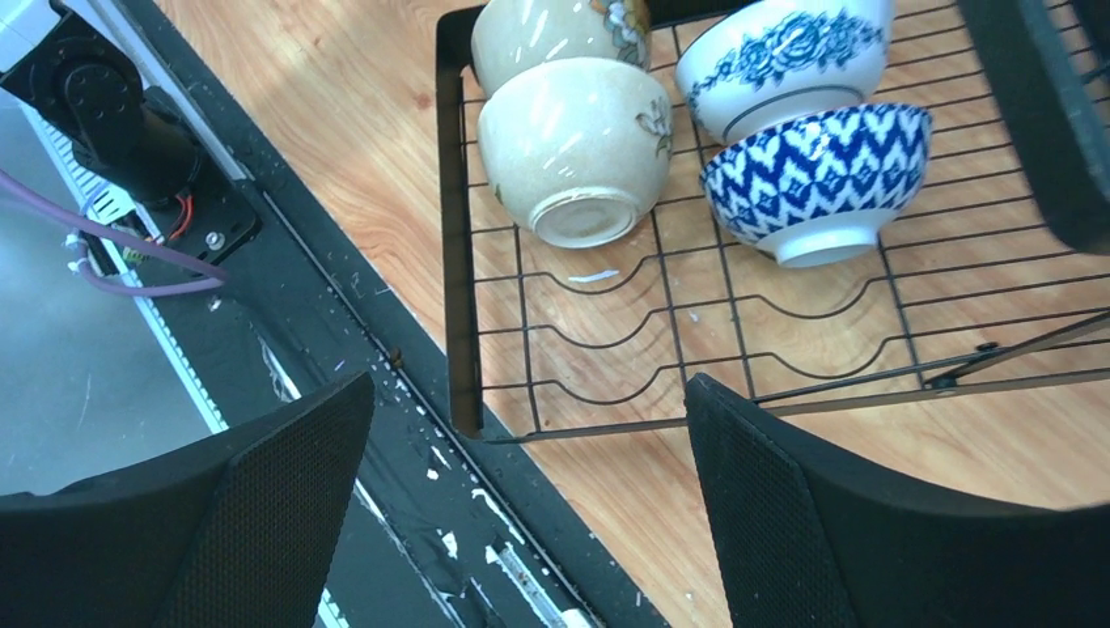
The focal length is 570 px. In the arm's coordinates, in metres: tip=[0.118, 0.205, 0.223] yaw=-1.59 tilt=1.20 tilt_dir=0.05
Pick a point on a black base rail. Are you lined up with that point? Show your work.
Black base rail: at (393, 432)
Where the gripper would land if lowered straight down: (606, 451)
Error right in the picture ≈ -0.143 m
Error up in the picture ≈ 0.015 m
Picture right, in the arm's axes = (cos(yaw), sin(yaw)) = (cos(-1.59), sin(-1.59)) = (-0.019, -1.000)
Picture up, in the arm's axes = (-sin(yaw), cos(yaw)) = (1.000, -0.019)
Move = error right × picture right + error up × picture up = -0.143 × (-0.019, -1.000) + 0.015 × (1.000, -0.019) = (0.018, 0.143) m
New position = tip + move = (0.118, 0.205) + (0.018, 0.143) = (0.136, 0.348) m
Length of the move = √(0.018² + 0.143²) = 0.144 m
Lined up (within 0.02 m)? 0.144 ≥ 0.02, so no
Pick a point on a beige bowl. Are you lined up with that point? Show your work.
Beige bowl: at (576, 151)
Where the gripper would land if lowered straight down: (606, 451)
Error right in the picture ≈ 0.000 m
Error up in the picture ≈ 0.138 m
Picture right, in the arm's axes = (cos(yaw), sin(yaw)) = (cos(-1.59), sin(-1.59)) = (-0.019, -1.000)
Picture up, in the arm's axes = (-sin(yaw), cos(yaw)) = (1.000, -0.019)
Move = error right × picture right + error up × picture up = 0.000 × (-0.019, -1.000) + 0.138 × (1.000, -0.019) = (0.138, -0.003) m
New position = tip + move = (0.118, 0.205) + (0.138, -0.003) = (0.256, 0.202) m
Length of the move = √(0.138² + (-0.003)²) = 0.138 m
Lined up (within 0.02 m)? 0.138 ≥ 0.02, so no
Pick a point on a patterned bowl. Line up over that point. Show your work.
Patterned bowl: at (818, 177)
Where the gripper would land if lowered straight down: (606, 451)
Error right in the picture ≈ 0.113 m
Error up in the picture ≈ 0.113 m
Picture right, in the arm's axes = (cos(yaw), sin(yaw)) = (cos(-1.59), sin(-1.59)) = (-0.019, -1.000)
Picture up, in the arm's axes = (-sin(yaw), cos(yaw)) = (1.000, -0.019)
Move = error right × picture right + error up × picture up = 0.113 × (-0.019, -1.000) + 0.113 × (1.000, -0.019) = (0.111, -0.115) m
New position = tip + move = (0.118, 0.205) + (0.111, -0.115) = (0.229, 0.090) m
Length of the move = √(0.111² + (-0.115)²) = 0.160 m
Lined up to begin with (within 0.02 m)? 0.160 ≥ 0.02, so no
